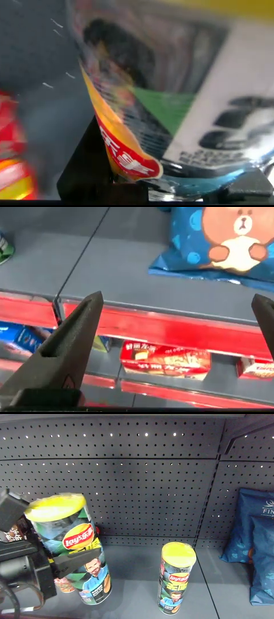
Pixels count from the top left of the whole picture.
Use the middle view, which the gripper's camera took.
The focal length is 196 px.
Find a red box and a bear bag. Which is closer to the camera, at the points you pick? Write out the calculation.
Red box: at (166, 359), depth ≈ 52.4 cm
Bear bag: at (244, 233), depth ≈ 21.0 cm
Depths: 21.0 < 52.4
Closer: bear bag
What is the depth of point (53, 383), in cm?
6.6
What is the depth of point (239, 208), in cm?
20.0
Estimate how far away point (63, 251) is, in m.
0.30
